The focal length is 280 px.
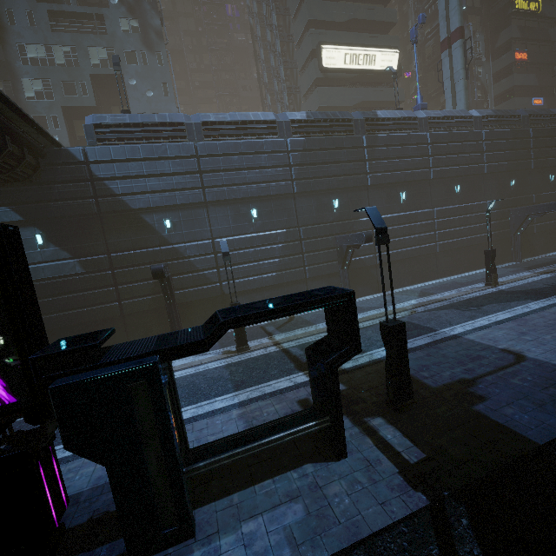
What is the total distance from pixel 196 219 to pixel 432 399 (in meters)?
15.3

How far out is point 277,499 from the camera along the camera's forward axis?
5.59 meters

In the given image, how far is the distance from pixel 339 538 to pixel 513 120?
35264mm

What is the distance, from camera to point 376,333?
1367cm

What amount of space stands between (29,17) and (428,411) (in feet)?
139

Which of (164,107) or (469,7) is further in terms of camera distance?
(469,7)

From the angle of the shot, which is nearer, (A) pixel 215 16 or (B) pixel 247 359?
(B) pixel 247 359

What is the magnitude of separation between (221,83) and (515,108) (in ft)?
159

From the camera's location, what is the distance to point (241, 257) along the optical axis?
60.2 ft

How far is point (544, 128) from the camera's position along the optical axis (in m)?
26.1

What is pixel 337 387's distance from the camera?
6.15m

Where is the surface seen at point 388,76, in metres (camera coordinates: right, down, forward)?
(13.67, -24.82, 34.31)

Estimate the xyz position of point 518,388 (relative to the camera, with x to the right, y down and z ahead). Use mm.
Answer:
(6781, 3127, 7848)

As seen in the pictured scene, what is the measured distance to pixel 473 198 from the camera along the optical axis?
24297mm

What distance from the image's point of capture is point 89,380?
443 centimetres

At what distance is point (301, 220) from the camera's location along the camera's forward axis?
64.5 ft

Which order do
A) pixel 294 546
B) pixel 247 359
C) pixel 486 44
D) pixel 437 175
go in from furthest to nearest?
pixel 486 44, pixel 437 175, pixel 247 359, pixel 294 546

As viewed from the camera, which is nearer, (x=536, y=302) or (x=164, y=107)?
(x=536, y=302)

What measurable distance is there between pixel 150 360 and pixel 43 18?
38129 mm

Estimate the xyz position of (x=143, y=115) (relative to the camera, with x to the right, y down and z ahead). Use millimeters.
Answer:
(-8170, -9915, 16922)

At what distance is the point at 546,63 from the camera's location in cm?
3919

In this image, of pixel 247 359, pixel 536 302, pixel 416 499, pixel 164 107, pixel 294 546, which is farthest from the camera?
pixel 164 107

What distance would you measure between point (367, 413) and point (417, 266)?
18.3 m
